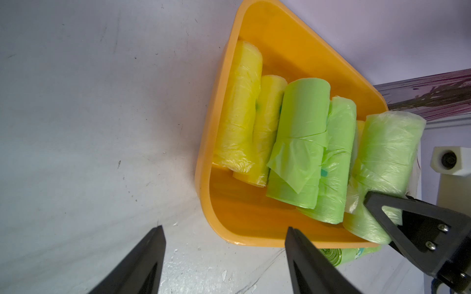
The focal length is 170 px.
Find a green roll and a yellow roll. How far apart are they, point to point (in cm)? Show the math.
Green roll: pixel (393, 130), depth ~ 19.0 cm
Yellow roll: pixel (273, 84), depth ~ 20.7 cm
Gap in the image plane ~ 14.5 cm
Depth gap = 20.7 - 19.0 = 1.7 cm
Total distance = sqrt(gap in the image plane**2 + depth gap**2) = sqrt(14.5**2 + 1.7**2) = 14.6 cm
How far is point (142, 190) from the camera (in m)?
0.17
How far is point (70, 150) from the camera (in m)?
0.15
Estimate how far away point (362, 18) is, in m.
0.33
